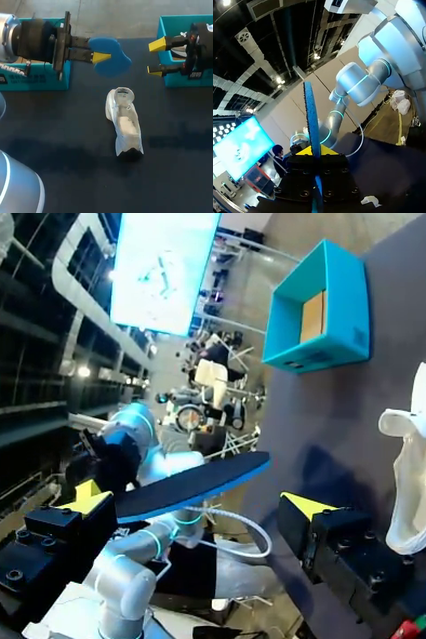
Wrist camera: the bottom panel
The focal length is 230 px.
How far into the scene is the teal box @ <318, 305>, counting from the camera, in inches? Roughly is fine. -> roughly 26 inches
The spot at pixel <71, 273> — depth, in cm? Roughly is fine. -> roughly 330 centimeters
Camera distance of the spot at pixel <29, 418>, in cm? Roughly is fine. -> roughly 371 centimeters
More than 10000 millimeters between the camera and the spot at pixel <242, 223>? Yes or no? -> no
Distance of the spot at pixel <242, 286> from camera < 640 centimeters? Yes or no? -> yes
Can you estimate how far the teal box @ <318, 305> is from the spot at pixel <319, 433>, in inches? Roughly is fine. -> roughly 17 inches
